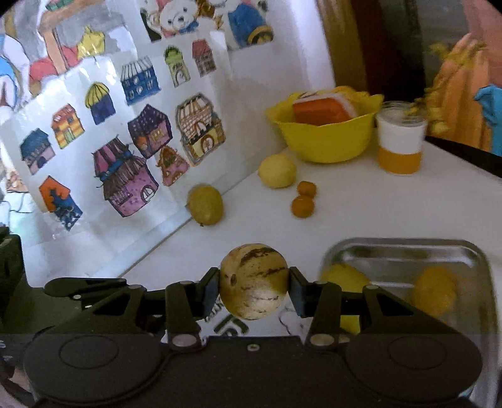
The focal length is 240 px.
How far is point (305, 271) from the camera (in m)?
0.264
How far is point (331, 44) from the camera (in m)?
0.373
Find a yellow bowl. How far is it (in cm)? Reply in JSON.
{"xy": [337, 142], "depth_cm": 34.1}
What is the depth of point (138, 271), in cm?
33.5
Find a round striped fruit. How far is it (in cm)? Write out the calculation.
Position in the image: (253, 272)
Endpoints: (219, 281), (287, 281)
Size in the image = 287 - 219 = 68 px
True size ≈ 3.7 cm
Depth = focal length * true size / size in the image = 240 * 3.7 / 68 = 13.1 cm
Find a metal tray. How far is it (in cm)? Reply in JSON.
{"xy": [392, 264], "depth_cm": 22.8}
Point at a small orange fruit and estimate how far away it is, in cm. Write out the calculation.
Position in the image: (302, 206)
Endpoints: (291, 204), (314, 209)
Size in the image = sqrt((314 - 291)^2 + (209 - 204)^2) = 24 px
True size ≈ 3.2 cm
Depth = focal length * true size / size in the image = 240 * 3.2 / 24 = 32.0 cm
